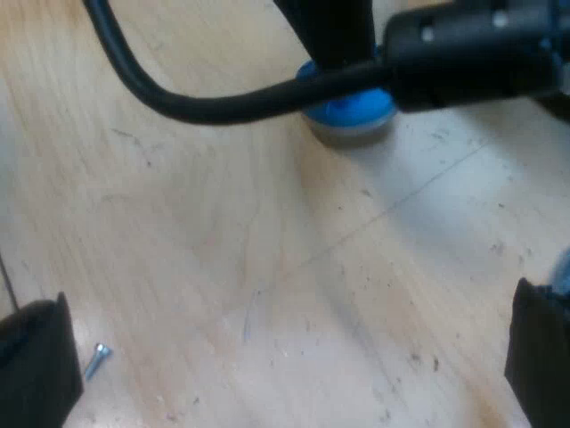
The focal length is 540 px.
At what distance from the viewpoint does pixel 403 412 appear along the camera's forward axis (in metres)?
0.19

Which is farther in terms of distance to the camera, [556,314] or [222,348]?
[222,348]

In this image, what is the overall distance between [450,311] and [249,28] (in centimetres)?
18.9

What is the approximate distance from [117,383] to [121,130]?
0.13 meters

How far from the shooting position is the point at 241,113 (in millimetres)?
125

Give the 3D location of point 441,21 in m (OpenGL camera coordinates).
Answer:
(0.028, 0.038, -0.103)

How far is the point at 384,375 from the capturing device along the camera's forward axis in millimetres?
195

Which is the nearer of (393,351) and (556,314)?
(556,314)

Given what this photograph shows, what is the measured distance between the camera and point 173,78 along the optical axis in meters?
0.28

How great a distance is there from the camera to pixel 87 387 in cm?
20.0

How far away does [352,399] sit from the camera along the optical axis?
19.1cm

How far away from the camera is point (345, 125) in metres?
0.24

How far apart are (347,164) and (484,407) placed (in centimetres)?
11.5

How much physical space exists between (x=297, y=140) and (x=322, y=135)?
0.039 ft

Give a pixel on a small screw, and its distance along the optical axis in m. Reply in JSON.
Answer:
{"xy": [98, 358], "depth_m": 0.206}

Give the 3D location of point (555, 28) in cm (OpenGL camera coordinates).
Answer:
(4.6, 3.4, -9.6)

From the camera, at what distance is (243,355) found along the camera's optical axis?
202mm

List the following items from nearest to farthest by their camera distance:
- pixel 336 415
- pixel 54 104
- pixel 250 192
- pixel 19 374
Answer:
1. pixel 19 374
2. pixel 336 415
3. pixel 250 192
4. pixel 54 104
